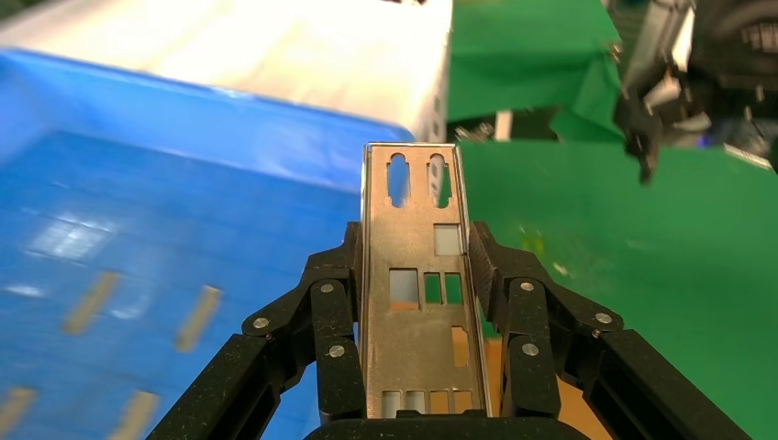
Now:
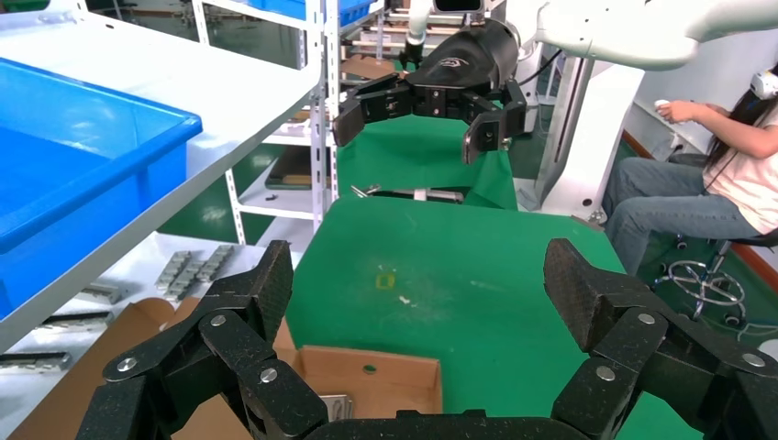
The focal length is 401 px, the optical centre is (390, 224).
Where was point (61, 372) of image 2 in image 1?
hidden
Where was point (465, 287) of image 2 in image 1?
[623, 251]
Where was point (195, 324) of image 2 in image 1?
on the gripper
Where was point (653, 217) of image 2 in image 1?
out of view
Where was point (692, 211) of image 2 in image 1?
out of view
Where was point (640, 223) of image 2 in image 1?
out of view
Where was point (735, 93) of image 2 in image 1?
out of view
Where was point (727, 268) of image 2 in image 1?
out of view
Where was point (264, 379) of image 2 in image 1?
on the gripper
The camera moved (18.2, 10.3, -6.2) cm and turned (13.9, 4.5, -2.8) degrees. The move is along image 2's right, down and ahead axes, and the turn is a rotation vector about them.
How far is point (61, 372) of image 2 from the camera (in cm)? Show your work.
Match in image 1: hidden, so can't triangulate
Estimated depth ~ 60.6 cm
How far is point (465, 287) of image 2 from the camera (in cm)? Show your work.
Match in image 1: (623, 251)
Lens distortion: small
Corrected for the turn = (623, 251) rotated by (-13.9, -4.5, 2.8) degrees = (589, 360)
Shift in x = 589 - 465 = 124 px
Pixels from centre = 589 - 390 = 199 px
Depth = (focal length * move right - pixels from centre * move ahead) / shift = (401 * 18.2 - 199 * (-6.2)) / 124 = (7298.2 - (-1233.8)) / 124 = 8532 / 124 = 68.8 cm
